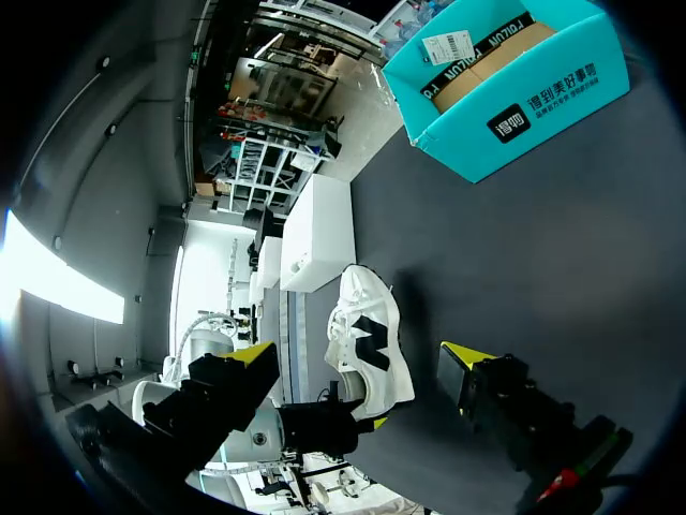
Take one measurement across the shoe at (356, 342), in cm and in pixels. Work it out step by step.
Actual span ≈ 12.2 cm
Edges: (328, 347), (397, 335)
Span in the image = √((397 − 328)² + (347 − 335)²) = 70 px
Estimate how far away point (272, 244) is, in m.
1.611
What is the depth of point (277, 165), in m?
3.686
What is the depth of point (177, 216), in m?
3.762
